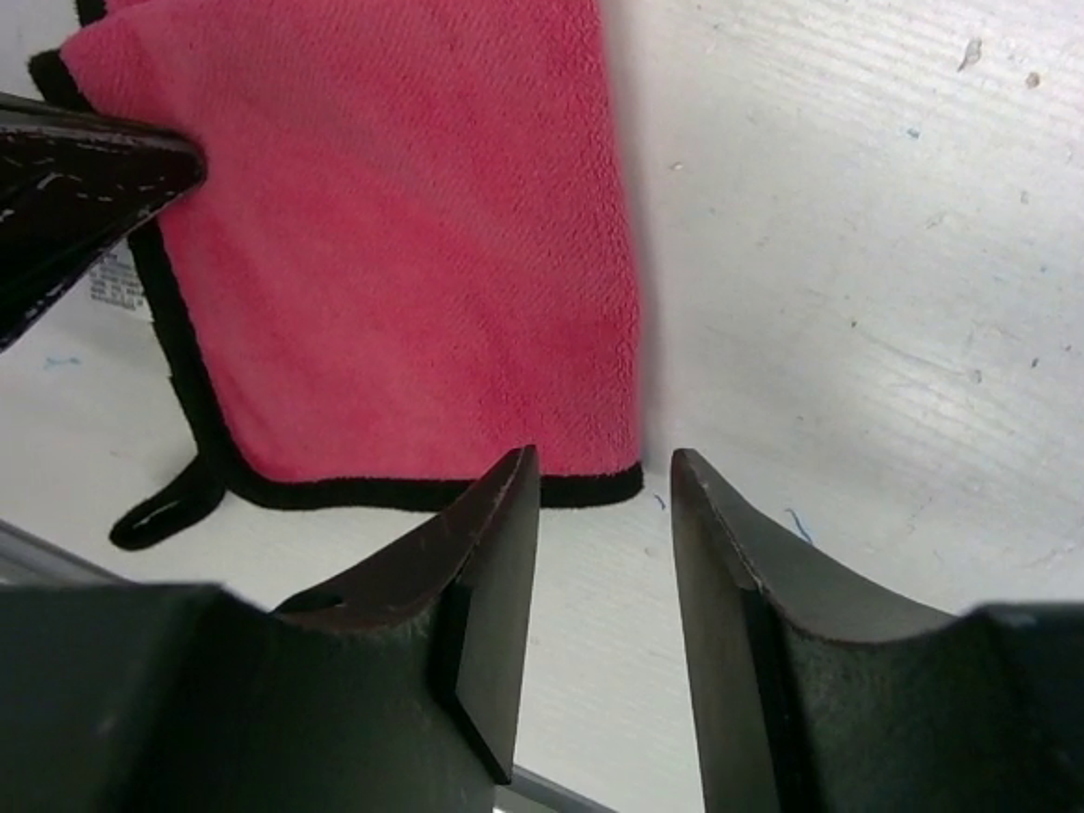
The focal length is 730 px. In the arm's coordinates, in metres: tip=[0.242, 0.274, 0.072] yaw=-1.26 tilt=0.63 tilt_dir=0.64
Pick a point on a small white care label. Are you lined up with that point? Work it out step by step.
Small white care label: at (114, 281)
Going straight down, the gripper lands at: (655, 380)
Error right in the image: about -0.179 m
Error up in the image: about 0.023 m
Image right, in the arm's axes = (cos(yaw), sin(yaw)) = (cos(-1.26), sin(-1.26)) = (0.306, -0.952)
Image up, in the arm's axes = (-sin(yaw), cos(yaw)) = (0.952, 0.306)
Move = error right * image right + error up * image up = -0.179 * (0.306, -0.952) + 0.023 * (0.952, 0.306) = (-0.033, 0.177) m
Goal = tip + move = (0.242, 0.274) + (-0.033, 0.177) = (0.209, 0.451) m
Length of the move = sqrt((-0.033)^2 + 0.177^2) = 0.180 m
Lined up (within 0.02 m)? 0.180 >= 0.02, so no
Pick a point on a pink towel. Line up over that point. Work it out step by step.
Pink towel: at (391, 287)
Going straight down, the gripper lands at: (655, 380)
Error right in the image: about -0.072 m
Error up in the image: about 0.026 m
Image right, in the arm's axes = (cos(yaw), sin(yaw)) = (cos(-1.26), sin(-1.26)) = (0.306, -0.952)
Image up, in the arm's axes = (-sin(yaw), cos(yaw)) = (0.952, 0.306)
Move = error right * image right + error up * image up = -0.072 * (0.306, -0.952) + 0.026 * (0.952, 0.306) = (0.003, 0.076) m
Goal = tip + move = (0.242, 0.274) + (0.003, 0.076) = (0.245, 0.350) m
Length of the move = sqrt(0.003^2 + 0.076^2) = 0.076 m
Already lined up (within 0.02 m)? 0.076 >= 0.02, so no
